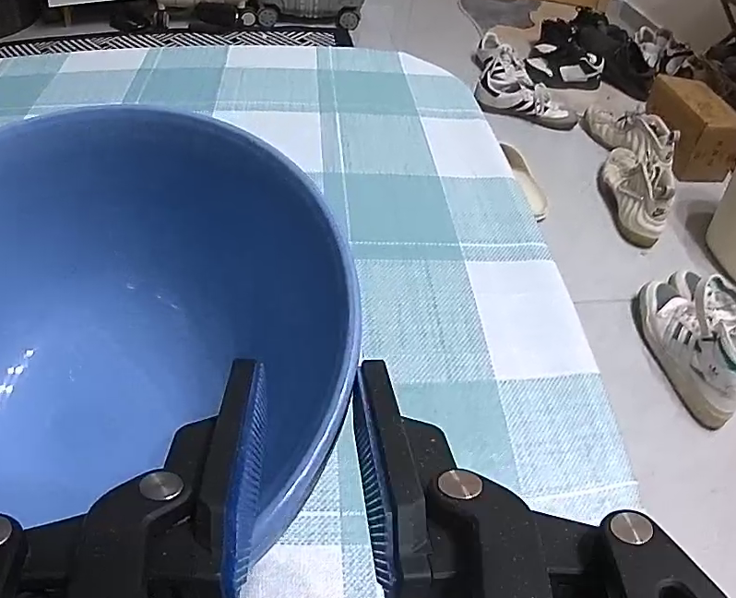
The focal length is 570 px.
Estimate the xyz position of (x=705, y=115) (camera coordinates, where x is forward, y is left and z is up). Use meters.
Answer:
(1.151, -0.840, 0.415)

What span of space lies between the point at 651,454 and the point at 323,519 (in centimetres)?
70.7

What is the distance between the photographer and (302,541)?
0.632 feet

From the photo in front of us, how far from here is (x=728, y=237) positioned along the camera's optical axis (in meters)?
1.016

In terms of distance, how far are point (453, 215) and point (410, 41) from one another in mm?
1446

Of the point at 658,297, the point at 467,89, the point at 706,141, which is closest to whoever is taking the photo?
the point at 467,89

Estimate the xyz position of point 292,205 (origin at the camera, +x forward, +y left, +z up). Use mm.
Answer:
(159, 21, 27)

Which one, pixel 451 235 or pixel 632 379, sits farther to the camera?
pixel 632 379

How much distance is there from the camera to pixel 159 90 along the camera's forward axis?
1.275 ft

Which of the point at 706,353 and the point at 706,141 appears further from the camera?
the point at 706,141

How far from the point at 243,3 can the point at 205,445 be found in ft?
5.631

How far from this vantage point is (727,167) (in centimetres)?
123.4

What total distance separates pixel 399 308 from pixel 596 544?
203 millimetres

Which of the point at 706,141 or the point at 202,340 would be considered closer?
the point at 202,340

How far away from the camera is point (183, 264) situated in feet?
0.621

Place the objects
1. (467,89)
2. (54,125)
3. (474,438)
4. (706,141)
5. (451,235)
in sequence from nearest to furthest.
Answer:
1. (54,125)
2. (474,438)
3. (451,235)
4. (467,89)
5. (706,141)

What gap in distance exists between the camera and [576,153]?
1.246m

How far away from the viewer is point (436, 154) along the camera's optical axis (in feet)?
1.198

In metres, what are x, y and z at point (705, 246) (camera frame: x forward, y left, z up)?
(1.074, -0.741, 0.092)

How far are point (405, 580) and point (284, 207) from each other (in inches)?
4.58

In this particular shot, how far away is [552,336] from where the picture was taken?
0.270 meters

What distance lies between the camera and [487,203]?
1.099 feet

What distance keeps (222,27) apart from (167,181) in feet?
5.147
